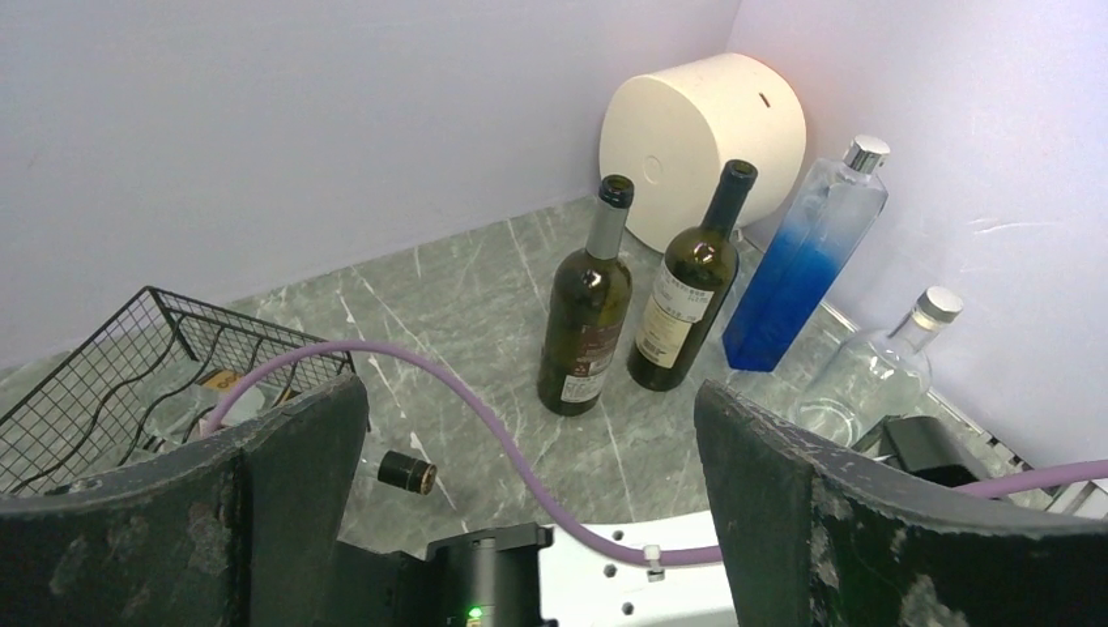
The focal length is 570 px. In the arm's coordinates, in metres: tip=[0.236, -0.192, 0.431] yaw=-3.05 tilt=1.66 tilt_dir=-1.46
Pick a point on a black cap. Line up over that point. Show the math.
Black cap: at (617, 188)
Going straight down, the gripper lands at: (491, 600)
Error right in the picture ≈ 0.071 m
Error up in the picture ≈ 0.293 m
Picture right, in the arm's axes = (cos(yaw), sin(yaw)) = (cos(-3.05), sin(-3.05)) = (-0.996, -0.091)
Picture up, in the arm's axes = (-sin(yaw), cos(yaw)) = (0.091, -0.996)
Move = error right × picture right + error up × picture up = 0.071 × (-0.996, -0.091) + 0.293 × (0.091, -0.996) = (-0.044, -0.298) m
Goal = tip + move = (0.236, -0.192) + (-0.044, -0.298) = (0.192, -0.490) m
Distance to move = √((-0.044)² + (-0.298)²) = 0.301 m
Lined up before the move (within 0.02 m)? 0.301 ≥ 0.02, so no
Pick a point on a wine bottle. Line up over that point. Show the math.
Wine bottle: at (589, 293)
Going straight down, the gripper lands at: (491, 600)
Error right in the picture ≈ 0.067 m
Error up in the picture ≈ 0.276 m
Picture right, in the arm's axes = (cos(yaw), sin(yaw)) = (cos(-3.05), sin(-3.05)) = (-0.996, -0.091)
Picture up, in the arm's axes = (-sin(yaw), cos(yaw)) = (0.091, -0.996)
Move = error right × picture right + error up × picture up = 0.067 × (-0.996, -0.091) + 0.276 × (0.091, -0.996) = (-0.042, -0.281) m
Goal = tip + move = (0.236, -0.192) + (-0.042, -0.281) = (0.194, -0.473) m
Distance to move = √((-0.042)² + (-0.281)²) = 0.284 m
Lined up before the move (within 0.02 m)? 0.284 ≥ 0.02, so no
